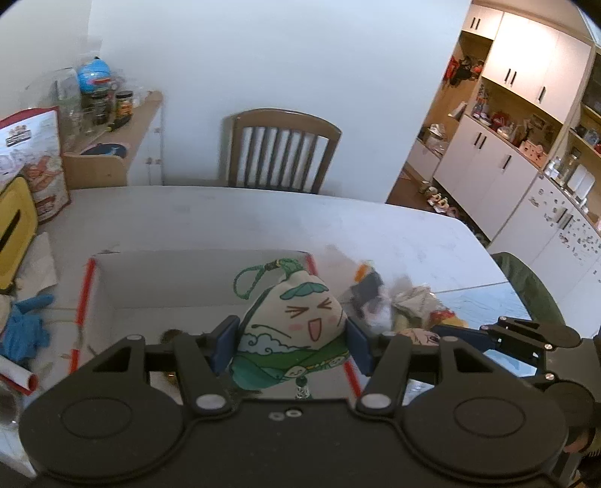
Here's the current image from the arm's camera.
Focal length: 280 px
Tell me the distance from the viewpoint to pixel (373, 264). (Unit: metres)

around 0.516 m

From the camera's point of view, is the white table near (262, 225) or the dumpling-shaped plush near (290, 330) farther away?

the white table

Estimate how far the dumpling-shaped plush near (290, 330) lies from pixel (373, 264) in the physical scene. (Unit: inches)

around 16.4 in

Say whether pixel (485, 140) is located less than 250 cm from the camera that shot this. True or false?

true

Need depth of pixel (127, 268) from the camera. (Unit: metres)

around 0.268 m

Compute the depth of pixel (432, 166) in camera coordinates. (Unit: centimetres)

around 222.5 cm

